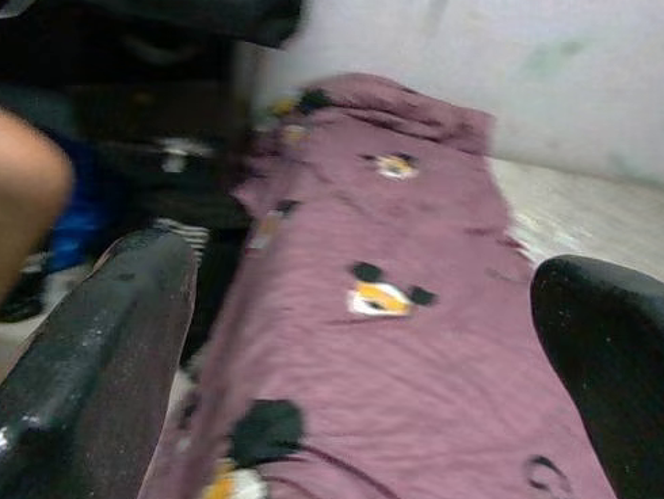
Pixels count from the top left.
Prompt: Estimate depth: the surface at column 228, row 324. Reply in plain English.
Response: Seen from the camera, the surface at column 228, row 324 lies at a depth of 87.4 cm.

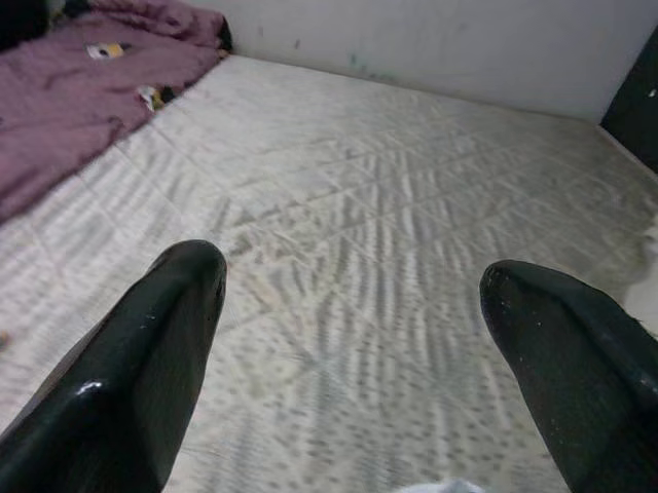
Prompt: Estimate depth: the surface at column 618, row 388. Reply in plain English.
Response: Seen from the camera, the surface at column 618, row 388 lies at a depth of 6.0 cm.

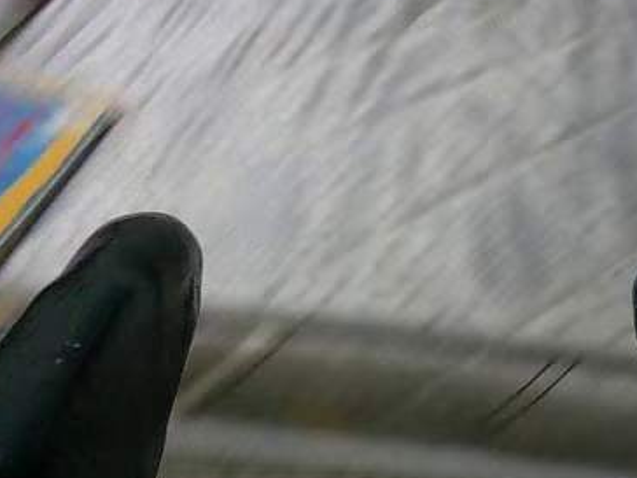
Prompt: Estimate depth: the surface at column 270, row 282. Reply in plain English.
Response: Seen from the camera, the surface at column 270, row 282 lies at a depth of 40.0 cm.

